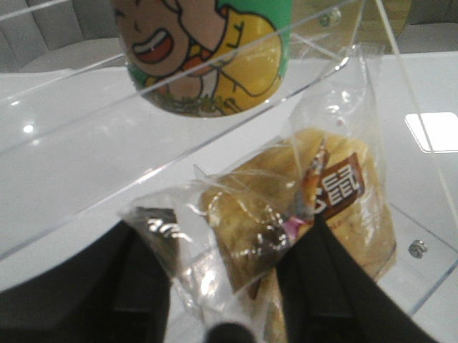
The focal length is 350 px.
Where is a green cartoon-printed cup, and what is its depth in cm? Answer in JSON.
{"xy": [207, 49], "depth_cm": 10.8}
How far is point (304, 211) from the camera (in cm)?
10.7
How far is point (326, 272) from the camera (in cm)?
8.5
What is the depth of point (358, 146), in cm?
13.3
